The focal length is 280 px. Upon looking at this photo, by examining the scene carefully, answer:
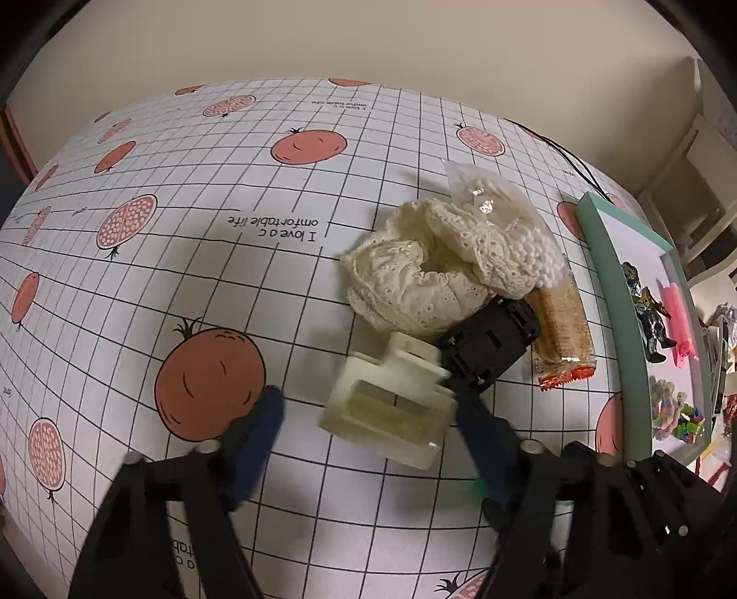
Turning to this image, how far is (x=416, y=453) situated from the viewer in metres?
0.10

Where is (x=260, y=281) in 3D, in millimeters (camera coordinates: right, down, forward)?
(-64, -21, 160)

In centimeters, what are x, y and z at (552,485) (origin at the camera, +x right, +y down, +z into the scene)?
(5.0, 4.5, 5.4)

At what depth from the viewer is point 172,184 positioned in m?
0.19

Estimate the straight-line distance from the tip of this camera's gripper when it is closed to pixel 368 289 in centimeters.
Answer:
4.8

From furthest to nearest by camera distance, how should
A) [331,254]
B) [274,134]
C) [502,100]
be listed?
1. [502,100]
2. [274,134]
3. [331,254]

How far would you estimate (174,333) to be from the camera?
0.14 metres

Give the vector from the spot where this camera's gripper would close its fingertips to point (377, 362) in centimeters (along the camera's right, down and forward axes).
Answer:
(0.4, -1.6, -1.7)

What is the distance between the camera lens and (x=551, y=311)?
149mm

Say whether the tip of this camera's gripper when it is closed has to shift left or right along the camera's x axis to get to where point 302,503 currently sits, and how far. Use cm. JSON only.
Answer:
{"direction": "left", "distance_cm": 3.1}

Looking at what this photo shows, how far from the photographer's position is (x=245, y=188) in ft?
0.63

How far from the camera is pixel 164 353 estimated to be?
0.440ft

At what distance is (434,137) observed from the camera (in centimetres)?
25.2

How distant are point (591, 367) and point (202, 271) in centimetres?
26.3

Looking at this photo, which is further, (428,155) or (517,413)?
(428,155)

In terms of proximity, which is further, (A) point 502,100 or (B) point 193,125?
(A) point 502,100

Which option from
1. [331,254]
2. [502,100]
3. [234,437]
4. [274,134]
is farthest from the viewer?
[502,100]

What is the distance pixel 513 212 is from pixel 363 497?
0.557ft

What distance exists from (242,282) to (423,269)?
0.347 feet

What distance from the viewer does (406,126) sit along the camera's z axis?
0.26 metres

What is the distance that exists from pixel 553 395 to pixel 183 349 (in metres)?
0.23

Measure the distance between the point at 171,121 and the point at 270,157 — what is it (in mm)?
222

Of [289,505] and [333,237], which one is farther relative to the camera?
[333,237]

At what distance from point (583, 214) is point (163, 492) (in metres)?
0.37

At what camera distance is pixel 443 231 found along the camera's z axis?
0.13m

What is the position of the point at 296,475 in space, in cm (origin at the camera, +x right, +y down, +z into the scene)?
(-3.4, 7.7, 12.0)

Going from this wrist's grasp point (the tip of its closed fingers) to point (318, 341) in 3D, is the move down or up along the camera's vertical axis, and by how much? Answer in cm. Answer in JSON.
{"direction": "up", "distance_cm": 2.2}
